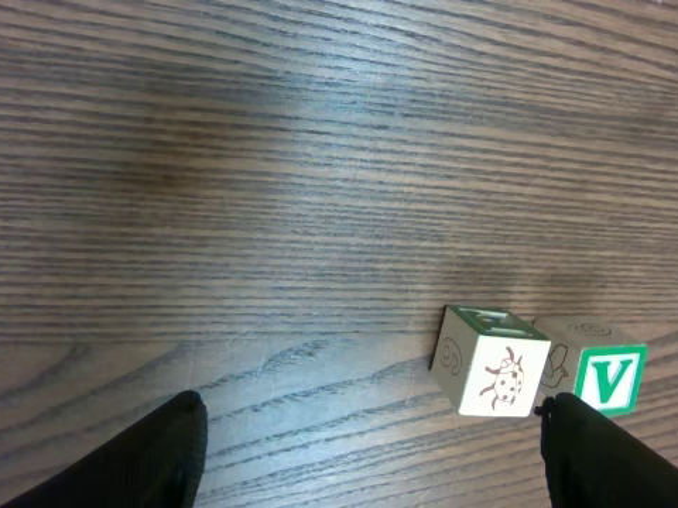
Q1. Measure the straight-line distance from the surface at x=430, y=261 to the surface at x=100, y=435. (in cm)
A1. The surface at x=430, y=261 and the surface at x=100, y=435 are 13.4cm apart.

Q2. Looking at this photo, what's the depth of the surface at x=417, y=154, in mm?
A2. In this image, the depth of the surface at x=417, y=154 is roughly 161mm.

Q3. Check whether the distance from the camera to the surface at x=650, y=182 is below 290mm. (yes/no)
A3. Yes

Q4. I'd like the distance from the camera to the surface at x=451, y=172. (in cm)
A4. The distance between the lens and the surface at x=451, y=172 is 16.5cm.

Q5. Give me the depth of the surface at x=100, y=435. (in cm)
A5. From the lens, the surface at x=100, y=435 is about 16.8cm away.

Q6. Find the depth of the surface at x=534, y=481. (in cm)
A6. The z-distance from the camera to the surface at x=534, y=481 is 21.1cm.

